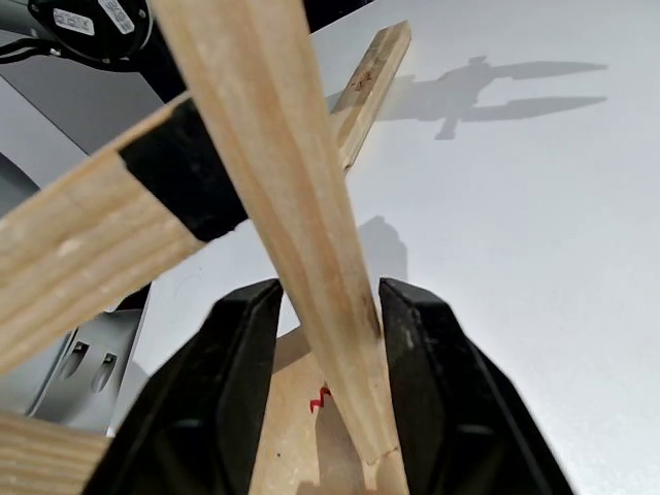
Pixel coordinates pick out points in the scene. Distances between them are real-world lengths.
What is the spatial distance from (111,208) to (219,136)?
37mm

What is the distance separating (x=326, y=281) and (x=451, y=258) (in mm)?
129

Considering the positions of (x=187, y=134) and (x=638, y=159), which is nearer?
(x=187, y=134)

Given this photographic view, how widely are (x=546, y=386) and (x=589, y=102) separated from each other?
0.658ft

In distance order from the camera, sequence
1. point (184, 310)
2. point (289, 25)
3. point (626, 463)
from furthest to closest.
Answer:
point (184, 310), point (626, 463), point (289, 25)

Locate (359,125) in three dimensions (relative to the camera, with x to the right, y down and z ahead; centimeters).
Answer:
(2.7, -12.7, 28.5)

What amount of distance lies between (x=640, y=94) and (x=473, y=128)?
0.102 metres

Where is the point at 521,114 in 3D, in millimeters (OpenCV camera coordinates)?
(142, -112, 233)

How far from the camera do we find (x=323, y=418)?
0.526 ft

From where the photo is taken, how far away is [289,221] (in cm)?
7.3

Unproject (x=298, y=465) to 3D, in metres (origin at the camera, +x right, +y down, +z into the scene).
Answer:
(-0.015, 0.097, 0.152)

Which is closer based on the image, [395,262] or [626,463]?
[626,463]

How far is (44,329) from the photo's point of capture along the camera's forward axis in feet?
0.294

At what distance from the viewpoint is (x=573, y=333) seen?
0.140 meters

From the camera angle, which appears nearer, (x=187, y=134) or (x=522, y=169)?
(x=187, y=134)

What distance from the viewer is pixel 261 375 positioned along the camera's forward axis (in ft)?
0.271

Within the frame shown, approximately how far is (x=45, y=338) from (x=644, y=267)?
0.236 metres

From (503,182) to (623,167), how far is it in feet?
0.198

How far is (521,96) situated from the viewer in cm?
24.4

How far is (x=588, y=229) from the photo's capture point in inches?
6.48

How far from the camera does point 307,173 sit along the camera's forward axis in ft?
0.224

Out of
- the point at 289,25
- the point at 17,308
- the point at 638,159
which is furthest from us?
the point at 638,159

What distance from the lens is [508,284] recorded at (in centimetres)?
16.5
